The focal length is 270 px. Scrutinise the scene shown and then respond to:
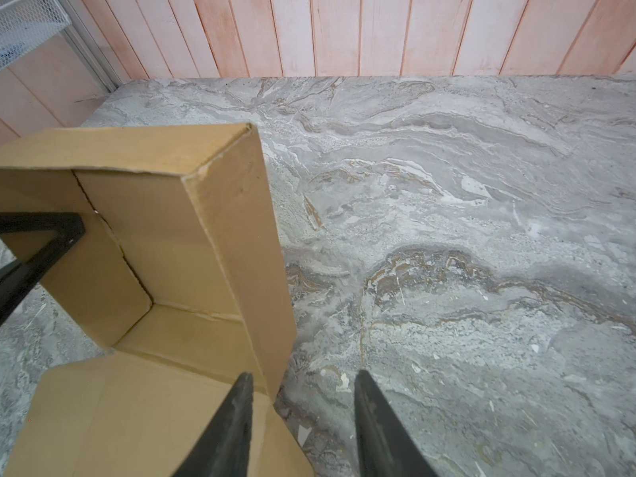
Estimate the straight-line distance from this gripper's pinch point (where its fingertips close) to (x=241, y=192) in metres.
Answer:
0.074

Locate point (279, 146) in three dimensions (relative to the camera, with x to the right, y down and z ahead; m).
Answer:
(-0.060, -0.128, 0.390)

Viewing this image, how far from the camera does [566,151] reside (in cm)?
32.5

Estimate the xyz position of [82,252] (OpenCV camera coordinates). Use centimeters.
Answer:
(-17.0, 0.9, 18.3)

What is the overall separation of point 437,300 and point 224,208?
0.714ft

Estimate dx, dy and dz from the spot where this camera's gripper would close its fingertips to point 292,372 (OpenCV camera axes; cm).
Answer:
(-1.7, 6.1, 13.9)

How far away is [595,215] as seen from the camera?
28.0 centimetres

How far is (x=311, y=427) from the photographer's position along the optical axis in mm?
212

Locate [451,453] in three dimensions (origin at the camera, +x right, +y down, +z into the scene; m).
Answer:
(0.093, 0.142, 0.198)

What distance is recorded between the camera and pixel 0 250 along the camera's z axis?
1.138ft

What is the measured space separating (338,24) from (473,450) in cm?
50.9

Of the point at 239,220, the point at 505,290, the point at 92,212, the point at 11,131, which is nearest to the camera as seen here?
the point at 239,220

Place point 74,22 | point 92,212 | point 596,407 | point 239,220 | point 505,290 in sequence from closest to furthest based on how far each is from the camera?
point 239,220
point 92,212
point 596,407
point 505,290
point 74,22

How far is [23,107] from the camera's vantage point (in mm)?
461

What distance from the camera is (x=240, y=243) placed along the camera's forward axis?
0.118 meters

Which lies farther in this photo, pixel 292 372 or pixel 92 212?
pixel 292 372

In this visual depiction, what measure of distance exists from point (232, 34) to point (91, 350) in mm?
497

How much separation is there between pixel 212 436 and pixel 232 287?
0.058 meters

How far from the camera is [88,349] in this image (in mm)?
262

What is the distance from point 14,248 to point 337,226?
0.845ft

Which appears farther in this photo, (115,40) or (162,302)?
(115,40)

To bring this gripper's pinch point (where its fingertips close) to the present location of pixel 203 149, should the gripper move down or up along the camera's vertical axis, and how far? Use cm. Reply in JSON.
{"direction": "up", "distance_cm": 8.1}

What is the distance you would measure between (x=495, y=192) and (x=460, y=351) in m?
0.174

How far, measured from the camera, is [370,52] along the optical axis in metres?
0.434

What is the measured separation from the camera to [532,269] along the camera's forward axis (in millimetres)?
259

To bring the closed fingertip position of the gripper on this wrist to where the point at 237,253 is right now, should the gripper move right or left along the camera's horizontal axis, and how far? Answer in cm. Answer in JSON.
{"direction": "left", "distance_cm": 2.9}

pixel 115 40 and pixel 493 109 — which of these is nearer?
pixel 493 109
